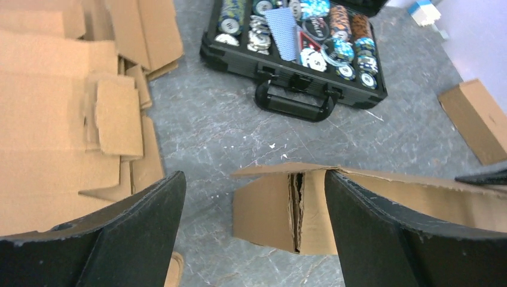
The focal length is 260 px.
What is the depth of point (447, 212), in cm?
21.7
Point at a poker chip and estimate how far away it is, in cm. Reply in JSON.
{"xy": [345, 72], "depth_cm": 44.6}
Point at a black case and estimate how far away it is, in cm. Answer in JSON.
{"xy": [228, 58], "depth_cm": 39.1}
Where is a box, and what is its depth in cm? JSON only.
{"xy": [280, 213], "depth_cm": 19.4}
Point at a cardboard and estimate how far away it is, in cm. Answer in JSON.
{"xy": [478, 116], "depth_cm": 54.2}
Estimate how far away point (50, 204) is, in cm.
25.8
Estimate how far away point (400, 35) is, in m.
0.662
